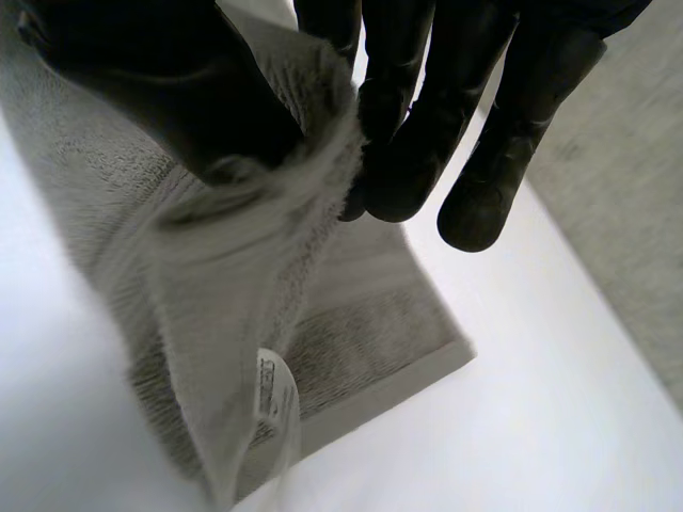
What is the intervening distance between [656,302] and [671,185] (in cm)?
15.4

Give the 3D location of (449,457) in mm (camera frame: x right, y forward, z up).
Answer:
(89, 331, -162)

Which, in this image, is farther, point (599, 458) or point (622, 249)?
point (622, 249)

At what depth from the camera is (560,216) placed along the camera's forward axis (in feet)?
2.008

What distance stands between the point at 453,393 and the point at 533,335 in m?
0.145

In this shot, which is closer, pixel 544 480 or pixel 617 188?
pixel 544 480

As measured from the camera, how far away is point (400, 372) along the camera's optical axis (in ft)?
1.127

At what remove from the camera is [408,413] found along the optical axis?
0.331m

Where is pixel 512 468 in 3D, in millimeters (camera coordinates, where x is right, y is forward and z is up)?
(149, 355, -184)

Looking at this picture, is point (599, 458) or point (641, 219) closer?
point (599, 458)

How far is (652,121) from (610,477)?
0.419m

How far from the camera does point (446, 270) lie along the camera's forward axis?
16.60 inches

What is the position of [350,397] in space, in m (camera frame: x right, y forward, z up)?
(0.010, 0.312, -0.108)

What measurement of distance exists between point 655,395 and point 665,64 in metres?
0.413

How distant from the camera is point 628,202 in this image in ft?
1.811

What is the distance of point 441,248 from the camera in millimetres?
433

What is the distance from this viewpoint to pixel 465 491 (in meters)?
0.322

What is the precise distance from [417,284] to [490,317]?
9.2cm

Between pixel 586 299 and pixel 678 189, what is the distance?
0.171 meters

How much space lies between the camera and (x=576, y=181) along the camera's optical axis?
23.23 inches

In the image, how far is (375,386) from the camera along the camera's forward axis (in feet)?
1.071
